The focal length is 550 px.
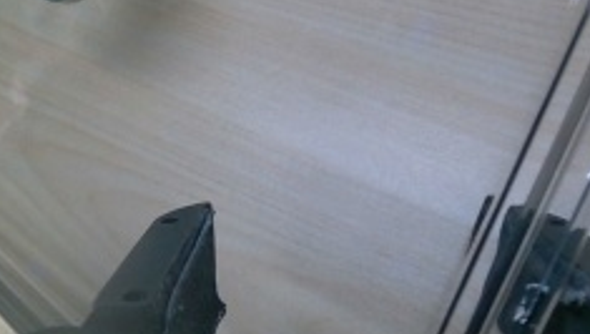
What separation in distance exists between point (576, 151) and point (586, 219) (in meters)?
0.012

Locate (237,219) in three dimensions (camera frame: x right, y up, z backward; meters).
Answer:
(-0.015, -0.014, -0.139)

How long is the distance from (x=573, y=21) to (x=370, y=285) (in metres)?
0.059

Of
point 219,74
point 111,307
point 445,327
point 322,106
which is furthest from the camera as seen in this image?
point 219,74

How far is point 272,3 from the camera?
0.164 meters

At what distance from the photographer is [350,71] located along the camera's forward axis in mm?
143

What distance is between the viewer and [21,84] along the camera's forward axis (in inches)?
8.02

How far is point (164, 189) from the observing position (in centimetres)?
15.7

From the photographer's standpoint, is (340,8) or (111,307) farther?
(340,8)

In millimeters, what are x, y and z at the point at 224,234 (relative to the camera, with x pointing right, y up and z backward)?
(-18, -17, -138)

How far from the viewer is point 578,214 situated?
0.282 feet

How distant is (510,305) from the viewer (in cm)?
8.1

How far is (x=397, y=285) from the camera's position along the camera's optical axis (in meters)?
0.096

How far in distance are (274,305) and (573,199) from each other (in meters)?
0.060

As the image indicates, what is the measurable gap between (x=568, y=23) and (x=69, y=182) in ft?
0.471

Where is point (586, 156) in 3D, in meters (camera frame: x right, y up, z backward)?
(0.048, 0.002, -0.089)

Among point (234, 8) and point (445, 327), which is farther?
point (234, 8)

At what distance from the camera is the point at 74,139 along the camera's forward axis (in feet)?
0.592

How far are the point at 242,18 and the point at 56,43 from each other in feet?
0.263

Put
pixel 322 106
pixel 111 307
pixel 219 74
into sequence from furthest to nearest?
pixel 219 74, pixel 322 106, pixel 111 307

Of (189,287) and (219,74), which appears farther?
(219,74)

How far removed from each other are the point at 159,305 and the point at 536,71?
0.075 m

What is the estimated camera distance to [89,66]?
0.630 ft
